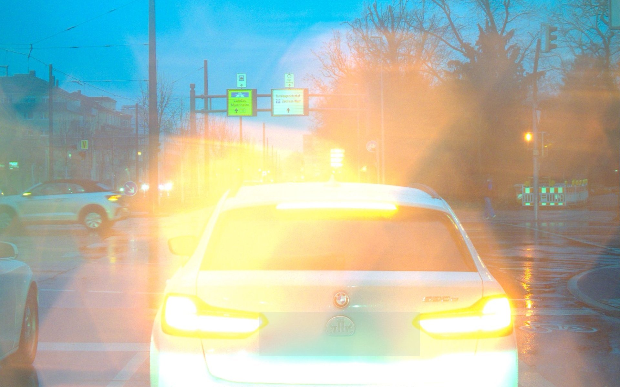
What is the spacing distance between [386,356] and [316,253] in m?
0.55

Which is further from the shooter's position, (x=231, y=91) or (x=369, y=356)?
(x=231, y=91)

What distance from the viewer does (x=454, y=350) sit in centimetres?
489

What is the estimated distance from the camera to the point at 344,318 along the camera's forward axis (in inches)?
192

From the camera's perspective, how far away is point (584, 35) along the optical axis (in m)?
16.5

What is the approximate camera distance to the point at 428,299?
488 cm

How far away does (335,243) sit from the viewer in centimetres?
488

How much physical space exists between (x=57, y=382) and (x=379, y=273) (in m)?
1.47

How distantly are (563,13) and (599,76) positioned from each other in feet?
3.55

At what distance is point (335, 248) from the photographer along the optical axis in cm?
489

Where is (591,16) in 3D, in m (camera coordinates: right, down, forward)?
(4.22, -2.56, 16.46)

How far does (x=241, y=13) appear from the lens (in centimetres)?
6875

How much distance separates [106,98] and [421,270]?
40.7 metres

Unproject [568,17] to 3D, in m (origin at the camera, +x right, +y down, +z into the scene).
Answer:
(3.90, -2.56, 16.53)

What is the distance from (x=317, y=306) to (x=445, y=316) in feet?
1.84

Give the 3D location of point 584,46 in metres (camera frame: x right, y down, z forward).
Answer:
(4.13, -2.12, 16.54)

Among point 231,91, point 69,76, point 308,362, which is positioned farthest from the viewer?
point 231,91

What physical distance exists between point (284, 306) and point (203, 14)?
2556 inches

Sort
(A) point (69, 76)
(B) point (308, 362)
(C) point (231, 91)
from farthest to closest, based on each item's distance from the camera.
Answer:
1. (C) point (231, 91)
2. (A) point (69, 76)
3. (B) point (308, 362)

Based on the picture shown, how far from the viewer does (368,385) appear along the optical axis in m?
4.84

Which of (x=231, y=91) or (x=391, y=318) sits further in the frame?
(x=231, y=91)

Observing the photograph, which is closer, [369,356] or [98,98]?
[369,356]

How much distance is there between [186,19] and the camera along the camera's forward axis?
6849 cm
